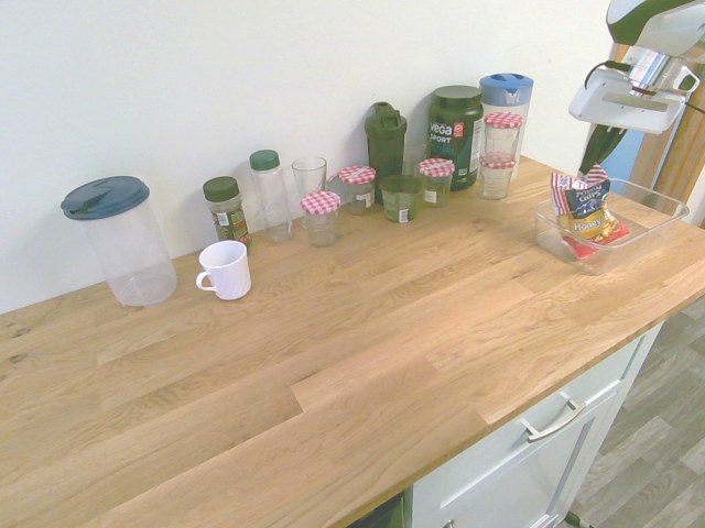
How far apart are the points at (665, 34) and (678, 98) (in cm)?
21.0
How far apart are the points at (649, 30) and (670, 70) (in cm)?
14.1
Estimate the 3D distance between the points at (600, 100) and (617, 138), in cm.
10.0
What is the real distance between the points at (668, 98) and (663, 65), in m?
0.092
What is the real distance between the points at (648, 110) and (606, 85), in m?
0.109
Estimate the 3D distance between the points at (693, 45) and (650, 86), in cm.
12.5
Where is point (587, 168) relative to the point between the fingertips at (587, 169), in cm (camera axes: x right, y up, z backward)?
-0.6, 0.0, 1.1
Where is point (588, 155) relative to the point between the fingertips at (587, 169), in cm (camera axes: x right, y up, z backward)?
-0.7, 2.3, 1.7
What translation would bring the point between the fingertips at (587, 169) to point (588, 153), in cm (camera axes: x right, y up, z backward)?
-0.7, 2.7, 1.8
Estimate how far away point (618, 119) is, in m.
0.750
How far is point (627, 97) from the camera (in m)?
0.728
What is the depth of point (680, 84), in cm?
70.5
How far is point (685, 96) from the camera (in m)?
0.732
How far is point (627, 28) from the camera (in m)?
0.586
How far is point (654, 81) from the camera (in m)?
0.689
